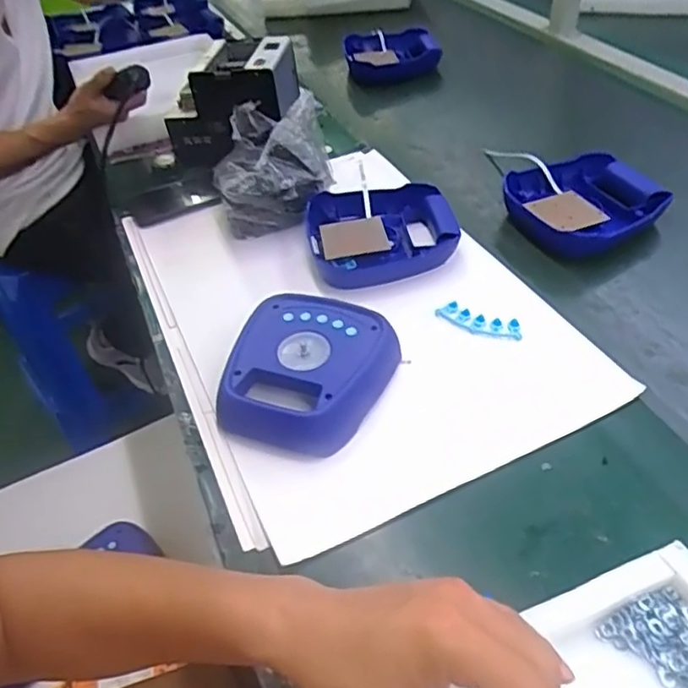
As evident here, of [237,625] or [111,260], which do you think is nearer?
[237,625]

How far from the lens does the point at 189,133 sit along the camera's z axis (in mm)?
940

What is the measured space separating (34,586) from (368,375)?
0.319 meters

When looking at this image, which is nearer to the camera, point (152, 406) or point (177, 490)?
point (177, 490)

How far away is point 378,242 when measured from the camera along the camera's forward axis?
32.22 inches

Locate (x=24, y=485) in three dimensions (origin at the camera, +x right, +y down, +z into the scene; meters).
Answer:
(-0.564, 0.250, 1.093)

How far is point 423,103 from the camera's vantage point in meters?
1.161

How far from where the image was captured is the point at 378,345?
1.982ft

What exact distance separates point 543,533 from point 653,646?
0.111 m

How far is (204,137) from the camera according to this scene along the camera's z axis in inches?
36.92

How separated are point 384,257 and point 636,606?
17.10 inches

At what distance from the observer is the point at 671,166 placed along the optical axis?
858 mm

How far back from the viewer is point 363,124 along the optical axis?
1.132 m

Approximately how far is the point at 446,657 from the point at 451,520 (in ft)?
0.746

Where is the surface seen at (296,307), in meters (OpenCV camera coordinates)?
(-0.050, -0.039, 0.653)

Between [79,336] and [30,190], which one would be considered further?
[79,336]

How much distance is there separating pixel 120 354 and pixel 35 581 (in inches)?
39.65

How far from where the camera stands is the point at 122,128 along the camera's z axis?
3.382 ft

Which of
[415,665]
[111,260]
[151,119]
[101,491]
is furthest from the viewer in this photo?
[111,260]

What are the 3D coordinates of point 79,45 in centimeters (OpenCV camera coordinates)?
(-56.5, -63.7, 132.0)

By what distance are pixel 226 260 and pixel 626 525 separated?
57.9 cm

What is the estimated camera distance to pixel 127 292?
1340mm

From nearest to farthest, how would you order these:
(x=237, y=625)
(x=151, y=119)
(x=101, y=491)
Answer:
1. (x=237, y=625)
2. (x=151, y=119)
3. (x=101, y=491)
